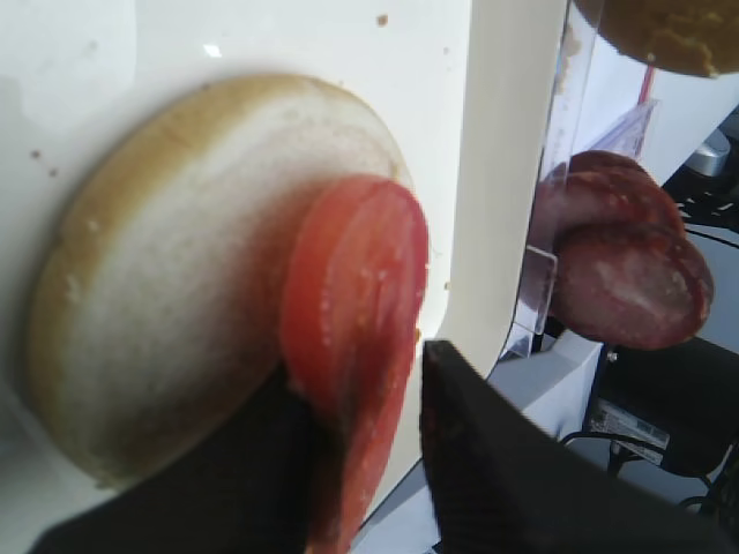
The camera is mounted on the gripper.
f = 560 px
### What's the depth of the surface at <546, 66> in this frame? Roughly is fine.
Approximately 0.16 meters

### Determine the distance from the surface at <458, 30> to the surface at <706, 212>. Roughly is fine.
Approximately 0.95 meters

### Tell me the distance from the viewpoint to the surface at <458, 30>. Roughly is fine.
Approximately 0.16 meters

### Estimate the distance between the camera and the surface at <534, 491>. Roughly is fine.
Approximately 0.06 meters

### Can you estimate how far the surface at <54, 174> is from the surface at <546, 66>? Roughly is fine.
Approximately 0.13 meters

